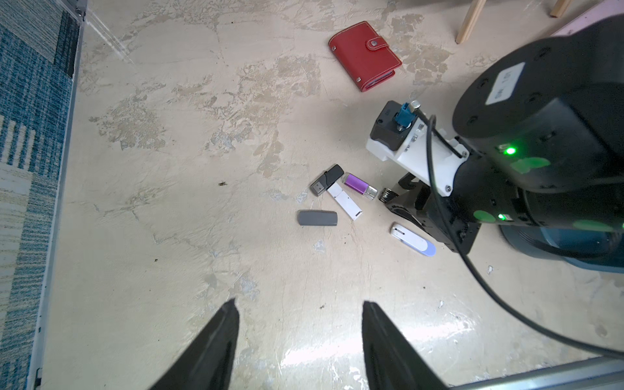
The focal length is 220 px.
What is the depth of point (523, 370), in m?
0.261
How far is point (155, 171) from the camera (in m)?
0.336
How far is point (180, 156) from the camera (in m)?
0.342
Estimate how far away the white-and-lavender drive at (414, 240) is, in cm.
28.5
